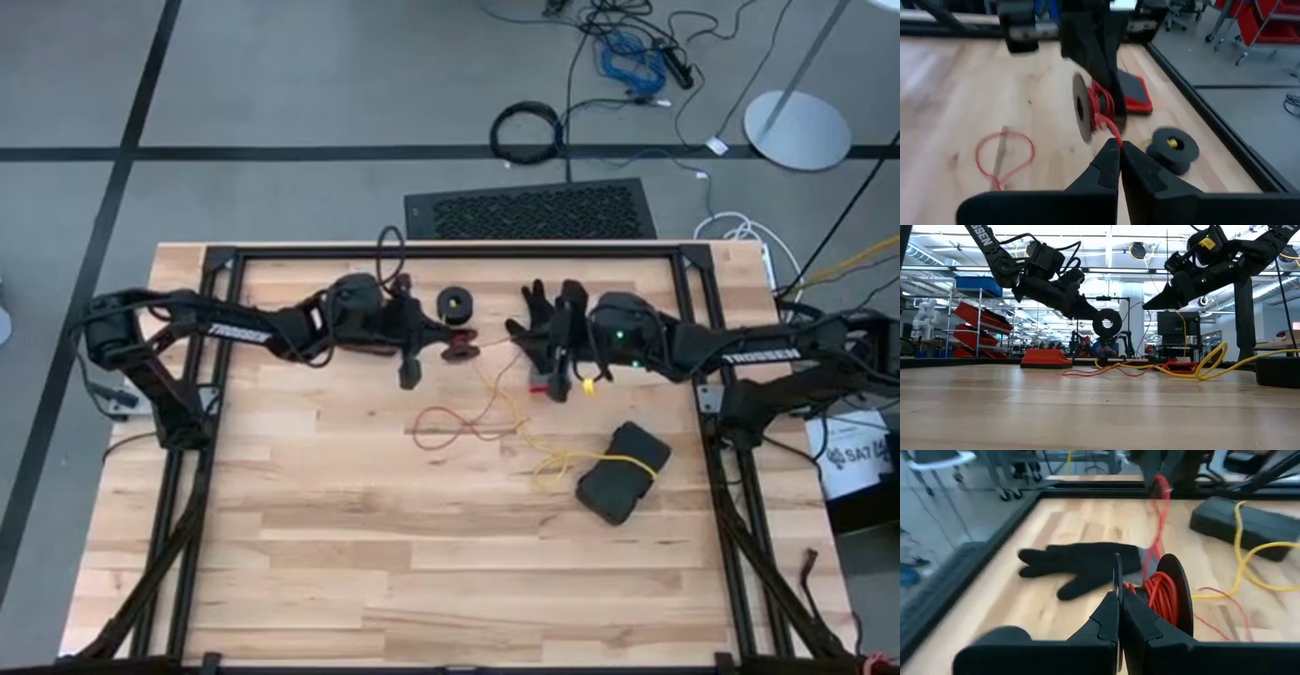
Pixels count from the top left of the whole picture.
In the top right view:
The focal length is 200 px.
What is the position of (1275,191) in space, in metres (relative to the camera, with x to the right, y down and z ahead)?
(0.236, 0.106, 0.272)

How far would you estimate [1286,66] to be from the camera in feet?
8.78

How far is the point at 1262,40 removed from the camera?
2394 millimetres

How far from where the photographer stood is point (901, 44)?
1.501 feet

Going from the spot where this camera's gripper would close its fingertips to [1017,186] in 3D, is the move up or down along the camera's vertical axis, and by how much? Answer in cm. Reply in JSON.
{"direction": "down", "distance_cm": 7.0}

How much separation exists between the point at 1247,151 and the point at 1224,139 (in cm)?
4.0

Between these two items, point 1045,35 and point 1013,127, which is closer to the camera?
point 1045,35

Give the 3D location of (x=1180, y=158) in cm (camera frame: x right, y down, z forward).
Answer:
(10.5, 6.0, 26.6)

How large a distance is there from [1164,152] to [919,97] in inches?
15.96

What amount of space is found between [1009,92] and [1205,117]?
1.231 ft

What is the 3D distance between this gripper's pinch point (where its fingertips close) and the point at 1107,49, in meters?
0.12

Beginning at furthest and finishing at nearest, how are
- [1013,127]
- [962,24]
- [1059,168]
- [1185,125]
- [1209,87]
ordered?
1. [1209,87]
2. [962,24]
3. [1185,125]
4. [1013,127]
5. [1059,168]

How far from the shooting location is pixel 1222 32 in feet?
9.69

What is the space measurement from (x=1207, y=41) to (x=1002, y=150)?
339.7cm

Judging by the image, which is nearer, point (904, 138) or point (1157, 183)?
point (1157, 183)

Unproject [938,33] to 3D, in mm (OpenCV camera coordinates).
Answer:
(-406, -199, 500)

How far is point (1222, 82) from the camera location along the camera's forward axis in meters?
2.12

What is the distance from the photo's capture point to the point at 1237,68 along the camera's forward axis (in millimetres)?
2439

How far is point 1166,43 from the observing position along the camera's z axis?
2.75 m

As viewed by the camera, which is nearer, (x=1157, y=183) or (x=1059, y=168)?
(x=1157, y=183)

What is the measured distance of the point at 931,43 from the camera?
47.7cm

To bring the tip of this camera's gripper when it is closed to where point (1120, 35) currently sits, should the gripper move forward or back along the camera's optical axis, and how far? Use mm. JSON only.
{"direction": "forward", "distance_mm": 105}

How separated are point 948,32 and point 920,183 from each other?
429 millimetres

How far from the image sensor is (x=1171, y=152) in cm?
27.2

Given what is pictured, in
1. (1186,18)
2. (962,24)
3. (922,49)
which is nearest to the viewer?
(922,49)

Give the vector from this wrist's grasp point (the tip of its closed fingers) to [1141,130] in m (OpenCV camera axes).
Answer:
(0.059, 0.011, 0.237)

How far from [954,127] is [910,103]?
102mm
